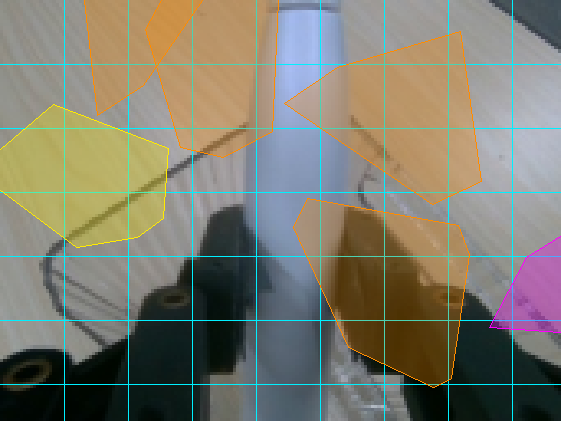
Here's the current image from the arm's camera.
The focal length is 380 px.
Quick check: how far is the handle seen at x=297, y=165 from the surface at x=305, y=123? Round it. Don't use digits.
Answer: One centimetre
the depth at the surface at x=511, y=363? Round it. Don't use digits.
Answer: Five centimetres
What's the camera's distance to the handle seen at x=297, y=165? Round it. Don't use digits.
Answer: Eight centimetres
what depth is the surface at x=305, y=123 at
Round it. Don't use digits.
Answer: Eight centimetres
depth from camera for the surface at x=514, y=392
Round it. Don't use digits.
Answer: Five centimetres
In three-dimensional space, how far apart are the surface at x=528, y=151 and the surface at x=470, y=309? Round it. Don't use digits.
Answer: Twenty-three centimetres
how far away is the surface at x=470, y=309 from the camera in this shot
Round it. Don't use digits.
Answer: Seven centimetres
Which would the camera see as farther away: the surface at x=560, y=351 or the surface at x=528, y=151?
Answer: The surface at x=528, y=151
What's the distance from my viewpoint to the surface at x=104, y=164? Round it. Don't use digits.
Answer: Twenty-three centimetres
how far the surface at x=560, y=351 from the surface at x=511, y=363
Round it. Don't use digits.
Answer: Nineteen centimetres
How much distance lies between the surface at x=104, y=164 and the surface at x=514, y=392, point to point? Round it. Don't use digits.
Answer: Twenty-three centimetres
